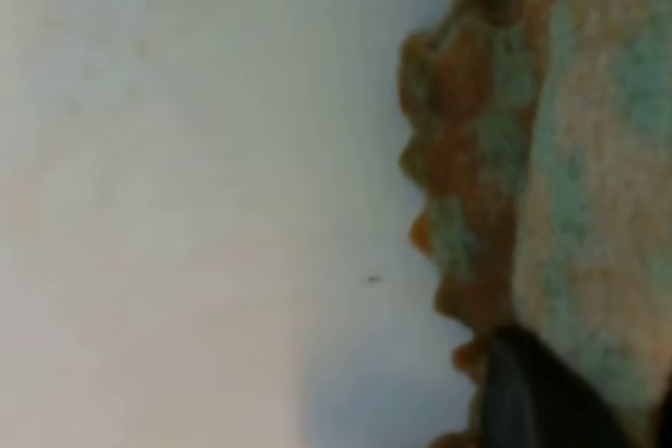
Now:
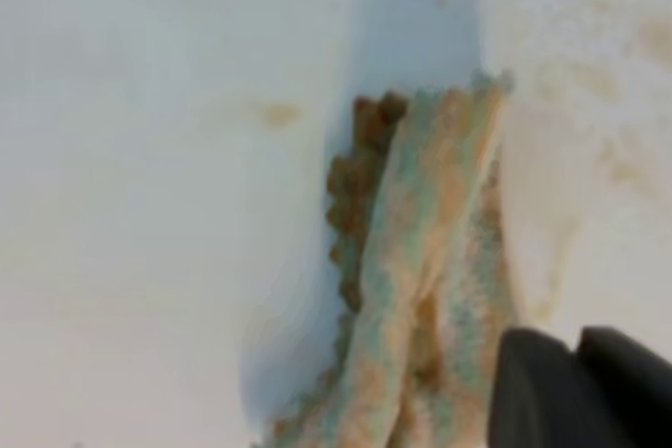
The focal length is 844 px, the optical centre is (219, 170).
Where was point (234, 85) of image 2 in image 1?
out of view
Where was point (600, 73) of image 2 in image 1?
out of view
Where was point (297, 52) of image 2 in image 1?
out of view
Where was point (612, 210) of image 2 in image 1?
out of view
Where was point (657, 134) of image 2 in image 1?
out of view
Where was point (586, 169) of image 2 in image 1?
out of view
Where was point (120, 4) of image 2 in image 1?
out of view
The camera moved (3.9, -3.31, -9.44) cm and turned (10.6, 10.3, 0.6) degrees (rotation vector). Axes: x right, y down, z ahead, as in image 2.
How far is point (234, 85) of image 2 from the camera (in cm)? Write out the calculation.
Same point in image 1: out of view, so can't triangulate
Estimated depth ≈ 25.4 cm
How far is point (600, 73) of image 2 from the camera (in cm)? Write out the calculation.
Same point in image 1: out of view, so can't triangulate
Estimated depth ≈ 26.8 cm
